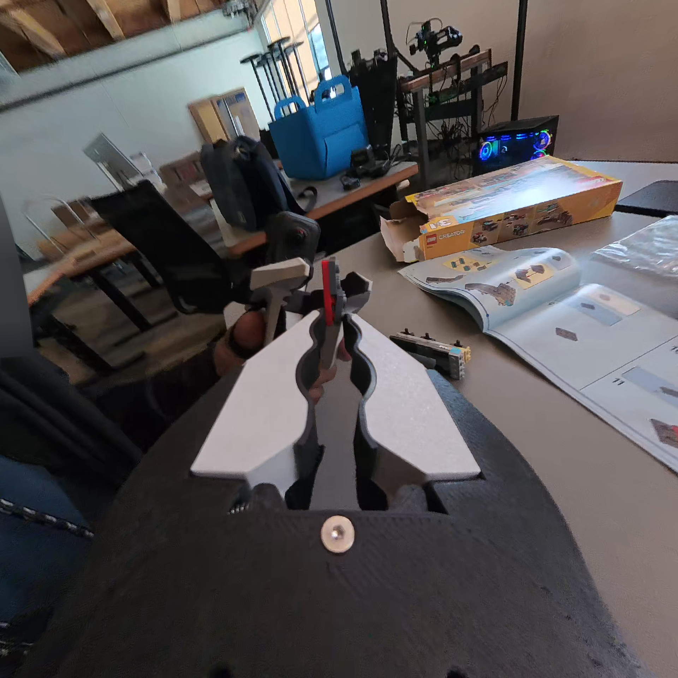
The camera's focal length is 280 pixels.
**How far are the black partial build located at (x=433, y=352) and the grey table located at (x=550, y=458) from each other? A rough figure will do.**
12 cm

**Am I right that the yellow lego box located at (x=513, y=209) is closer to the camera than the open instruction booklet located at (x=550, y=311), or not? Yes or no?**
no

**Does the black partial build located at (x=433, y=352) fall at a range of less than 10 cm from the camera? Yes or no?**
no

